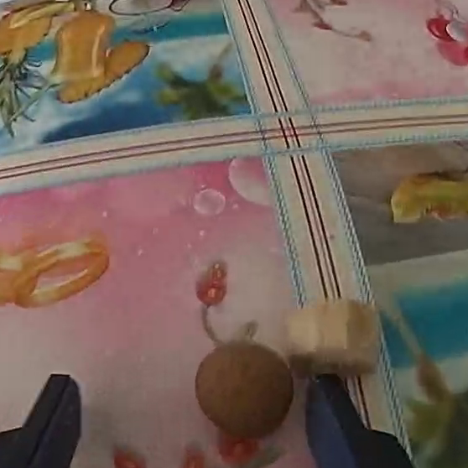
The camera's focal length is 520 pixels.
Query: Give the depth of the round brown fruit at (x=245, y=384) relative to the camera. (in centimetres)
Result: About 11.1 cm
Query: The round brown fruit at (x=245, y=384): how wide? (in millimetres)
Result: About 22 mm
